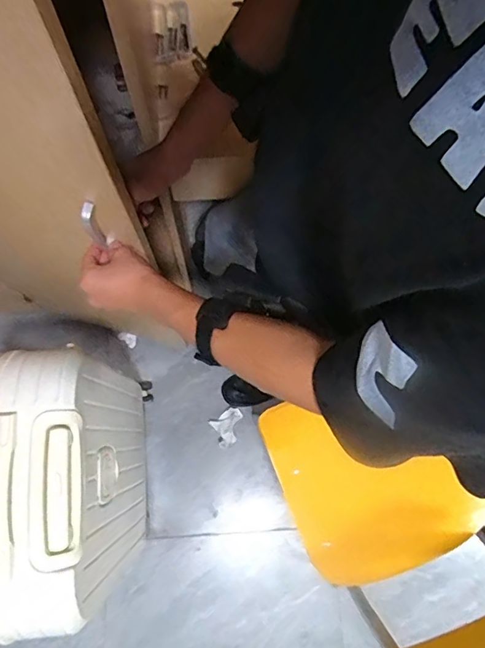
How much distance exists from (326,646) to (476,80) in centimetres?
131.1

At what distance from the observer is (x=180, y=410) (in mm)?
1293

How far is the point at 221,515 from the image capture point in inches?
49.22

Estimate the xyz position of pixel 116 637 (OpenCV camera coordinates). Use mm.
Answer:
(-303, 756, 1174)

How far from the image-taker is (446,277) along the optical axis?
21.1 centimetres

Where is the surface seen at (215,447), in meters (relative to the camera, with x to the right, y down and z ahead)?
(-0.069, 0.322, 1.265)

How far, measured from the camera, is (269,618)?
118.6cm

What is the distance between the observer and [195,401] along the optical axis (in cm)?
130.0

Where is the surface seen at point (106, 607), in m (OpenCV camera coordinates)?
(-0.332, 0.692, 1.188)

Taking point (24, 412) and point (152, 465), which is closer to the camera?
point (24, 412)

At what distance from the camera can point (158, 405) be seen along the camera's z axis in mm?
1286

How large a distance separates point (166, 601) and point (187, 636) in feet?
0.302

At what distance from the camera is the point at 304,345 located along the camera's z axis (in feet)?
1.279

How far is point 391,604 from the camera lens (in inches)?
47.52

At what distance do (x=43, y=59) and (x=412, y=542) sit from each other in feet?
2.970

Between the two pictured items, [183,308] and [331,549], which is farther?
[331,549]

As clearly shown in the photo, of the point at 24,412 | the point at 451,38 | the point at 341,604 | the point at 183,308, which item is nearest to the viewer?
the point at 451,38

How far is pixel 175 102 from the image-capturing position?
715 mm

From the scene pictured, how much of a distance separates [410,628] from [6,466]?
1.046 metres

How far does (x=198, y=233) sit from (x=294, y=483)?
750 mm

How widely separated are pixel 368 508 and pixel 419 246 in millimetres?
779

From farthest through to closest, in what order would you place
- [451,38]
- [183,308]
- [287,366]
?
1. [183,308]
2. [287,366]
3. [451,38]

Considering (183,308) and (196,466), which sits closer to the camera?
(183,308)
